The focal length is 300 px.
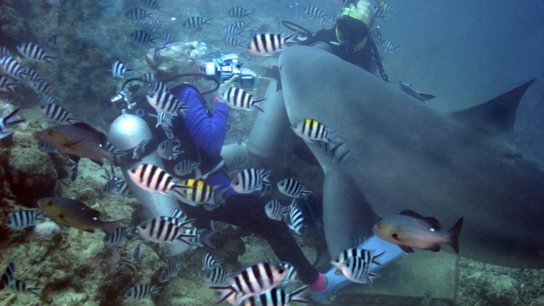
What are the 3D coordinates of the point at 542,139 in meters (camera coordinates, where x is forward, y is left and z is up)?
(21.36, -19.19, 0.97)

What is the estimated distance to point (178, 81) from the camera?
14.5 ft

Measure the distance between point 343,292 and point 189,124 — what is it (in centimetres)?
349

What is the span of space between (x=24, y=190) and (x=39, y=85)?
137 inches

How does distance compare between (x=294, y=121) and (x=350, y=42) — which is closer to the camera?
(x=294, y=121)

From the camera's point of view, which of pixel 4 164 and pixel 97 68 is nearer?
pixel 4 164

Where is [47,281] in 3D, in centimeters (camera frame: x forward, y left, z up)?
(232, 173, -98)

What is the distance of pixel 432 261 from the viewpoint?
5.24m

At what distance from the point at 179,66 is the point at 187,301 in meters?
3.27

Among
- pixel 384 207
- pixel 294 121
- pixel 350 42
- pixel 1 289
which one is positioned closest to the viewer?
pixel 1 289

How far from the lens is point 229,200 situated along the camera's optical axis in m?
4.39

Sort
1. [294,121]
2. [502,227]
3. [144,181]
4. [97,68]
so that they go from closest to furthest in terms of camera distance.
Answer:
1. [144,181]
2. [502,227]
3. [294,121]
4. [97,68]

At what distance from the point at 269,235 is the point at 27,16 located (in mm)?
11999

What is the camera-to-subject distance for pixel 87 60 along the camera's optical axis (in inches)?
357

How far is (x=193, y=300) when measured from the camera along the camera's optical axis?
12.5 ft

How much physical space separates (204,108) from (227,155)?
94.7 inches

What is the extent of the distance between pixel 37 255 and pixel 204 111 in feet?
7.92

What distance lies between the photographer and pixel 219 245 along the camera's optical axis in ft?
15.6

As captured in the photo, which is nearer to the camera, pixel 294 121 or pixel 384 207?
pixel 384 207

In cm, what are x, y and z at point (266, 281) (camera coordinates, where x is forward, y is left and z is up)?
(196, 4, -83)

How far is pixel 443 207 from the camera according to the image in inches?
149

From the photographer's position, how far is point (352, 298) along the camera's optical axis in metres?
4.79

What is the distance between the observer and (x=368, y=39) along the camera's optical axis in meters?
7.83
